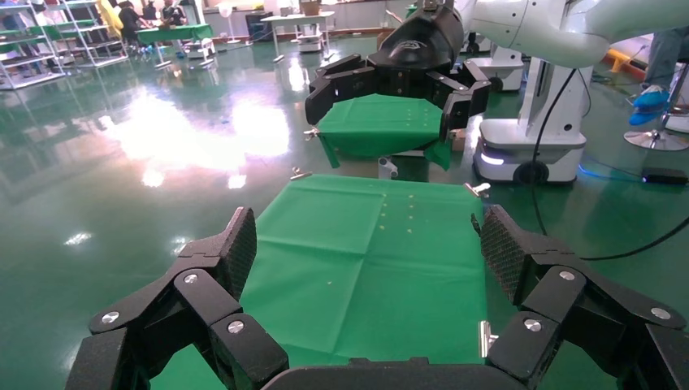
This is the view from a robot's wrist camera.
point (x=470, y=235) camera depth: 0.905 meters
